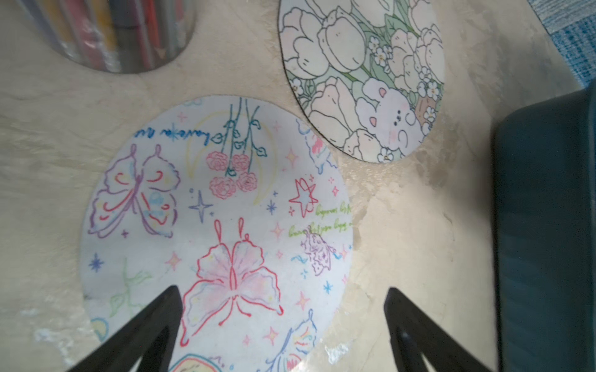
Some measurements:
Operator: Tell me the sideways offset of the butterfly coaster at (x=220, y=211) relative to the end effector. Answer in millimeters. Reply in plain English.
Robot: The off-center distance of the butterfly coaster at (x=220, y=211) from the gripper centerline is 42 millimeters left.
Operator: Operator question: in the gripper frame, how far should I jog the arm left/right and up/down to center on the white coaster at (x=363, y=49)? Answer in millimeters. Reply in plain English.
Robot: Aligning the claw with the white coaster at (x=363, y=49) in the end effector's frame takes 61 millimeters right and 101 millimeters up.
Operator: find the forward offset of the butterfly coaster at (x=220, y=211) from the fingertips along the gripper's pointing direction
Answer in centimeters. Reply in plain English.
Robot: The approach depth from the fingertips to the butterfly coaster at (x=220, y=211) is about 5 centimeters.
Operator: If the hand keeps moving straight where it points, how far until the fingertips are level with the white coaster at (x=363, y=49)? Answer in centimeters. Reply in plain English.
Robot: Along the tool axis, the white coaster at (x=363, y=49) sits beyond the tool tip by 13 centimeters.
